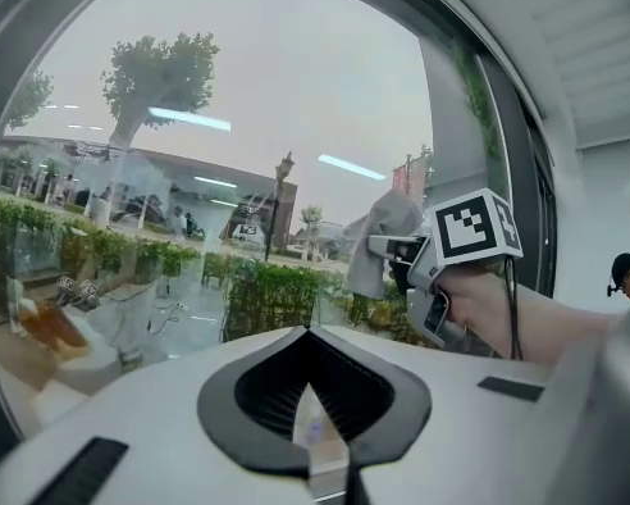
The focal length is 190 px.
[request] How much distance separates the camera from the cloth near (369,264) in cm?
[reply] 30.0
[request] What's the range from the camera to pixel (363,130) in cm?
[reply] 45.9
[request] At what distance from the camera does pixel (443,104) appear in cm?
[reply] 56.9
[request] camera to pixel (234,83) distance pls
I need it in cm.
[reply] 33.8
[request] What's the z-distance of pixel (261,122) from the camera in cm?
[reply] 36.8
